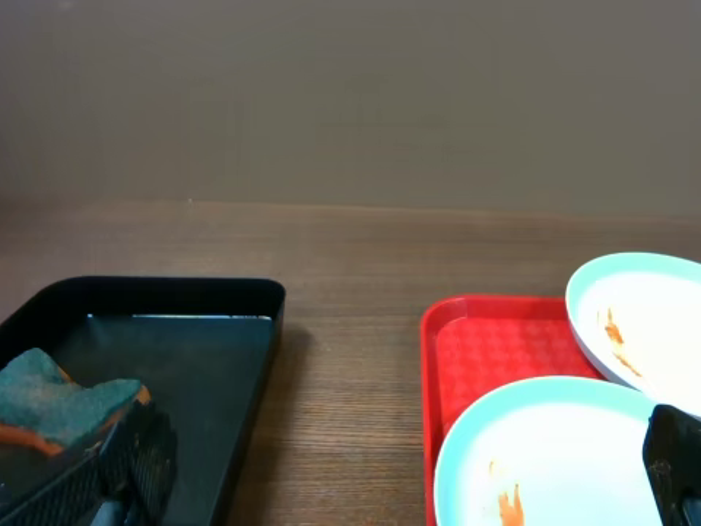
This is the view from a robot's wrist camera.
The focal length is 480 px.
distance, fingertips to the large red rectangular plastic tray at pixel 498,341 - 30.2 centimeters
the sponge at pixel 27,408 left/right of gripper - Left
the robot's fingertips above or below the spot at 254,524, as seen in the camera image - Above
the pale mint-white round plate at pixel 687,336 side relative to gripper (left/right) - Right
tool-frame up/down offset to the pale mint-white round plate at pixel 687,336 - 15.4 centimeters down
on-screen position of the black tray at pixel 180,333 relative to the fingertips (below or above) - Above
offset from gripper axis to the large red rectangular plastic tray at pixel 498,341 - 7.2 centimeters to the right, 15.4 centimeters down
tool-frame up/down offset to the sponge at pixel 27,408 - 12.0 centimeters down
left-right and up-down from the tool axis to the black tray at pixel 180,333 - 18.1 centimeters to the left, 14.1 centimeters down
